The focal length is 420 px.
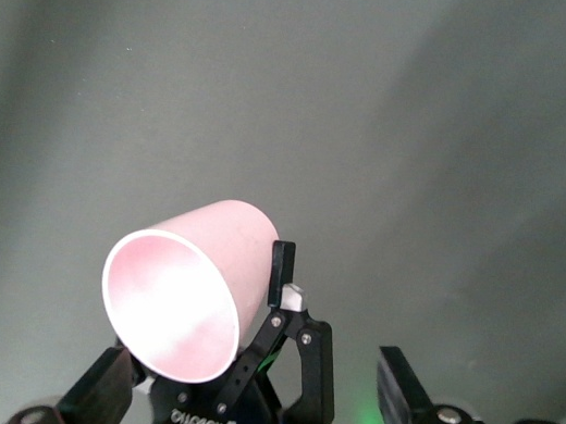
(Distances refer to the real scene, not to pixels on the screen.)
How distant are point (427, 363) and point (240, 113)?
0.51m

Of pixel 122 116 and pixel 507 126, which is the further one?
pixel 122 116

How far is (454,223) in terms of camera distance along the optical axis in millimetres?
612

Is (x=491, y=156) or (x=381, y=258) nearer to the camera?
(x=491, y=156)

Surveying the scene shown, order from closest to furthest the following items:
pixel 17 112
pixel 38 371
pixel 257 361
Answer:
pixel 257 361 < pixel 17 112 < pixel 38 371

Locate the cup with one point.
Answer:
(191, 300)

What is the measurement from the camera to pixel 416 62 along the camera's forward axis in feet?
1.76

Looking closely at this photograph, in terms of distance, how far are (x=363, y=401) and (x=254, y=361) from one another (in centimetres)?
61.7

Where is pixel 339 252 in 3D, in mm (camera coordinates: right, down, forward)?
(86, 63, 649)

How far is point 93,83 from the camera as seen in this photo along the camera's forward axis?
58.2cm

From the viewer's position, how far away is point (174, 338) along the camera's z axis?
232mm

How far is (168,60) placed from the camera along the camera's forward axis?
561 mm

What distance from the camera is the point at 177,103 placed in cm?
58.3

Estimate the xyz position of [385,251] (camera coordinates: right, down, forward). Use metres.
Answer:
(0.155, 0.060, 0.640)

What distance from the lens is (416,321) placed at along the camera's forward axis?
0.68 metres

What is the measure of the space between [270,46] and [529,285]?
1.686 feet

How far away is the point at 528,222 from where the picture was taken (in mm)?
598

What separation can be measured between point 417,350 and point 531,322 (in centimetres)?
18.0
